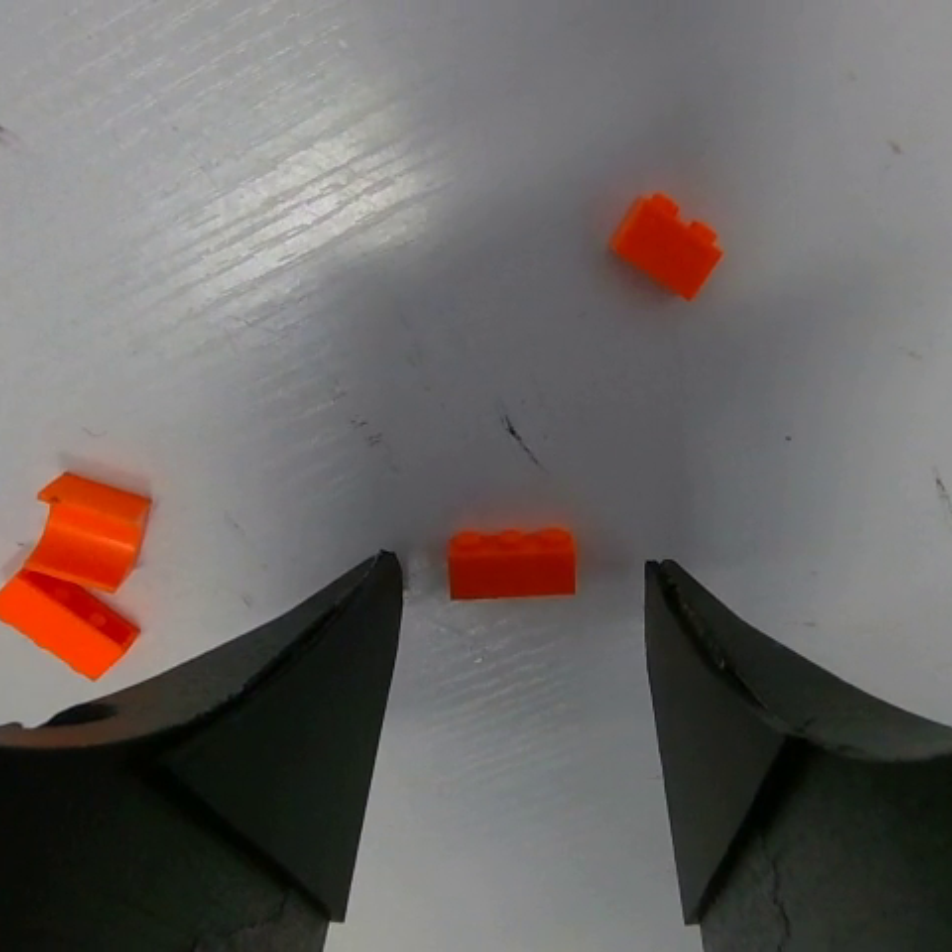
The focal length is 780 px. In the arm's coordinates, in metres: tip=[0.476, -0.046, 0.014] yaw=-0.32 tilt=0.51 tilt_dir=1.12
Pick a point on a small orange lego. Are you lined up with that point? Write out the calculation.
Small orange lego: at (52, 613)
Spot straight below the gripper: (519, 573)
Error right in the picture ≈ -0.087 m
Error up in the picture ≈ -0.005 m
Picture right, in the arm's axes = (cos(yaw), sin(yaw)) = (cos(-0.32), sin(-0.32)) = (0.949, -0.315)
Picture up, in the arm's axes = (-sin(yaw), cos(yaw)) = (0.315, 0.949)
Move = error right · picture right + error up · picture up = -0.087 · (0.949, -0.315) + (-0.005) · (0.315, 0.949) = (-0.084, 0.023) m
New position = tip + move = (0.476, -0.046) + (-0.084, 0.023) = (0.392, -0.023) m
Distance to move = √((-0.084)² + 0.023²) = 0.087 m
Lined up (within 0.02 m)? 0.087 ≥ 0.02, so no
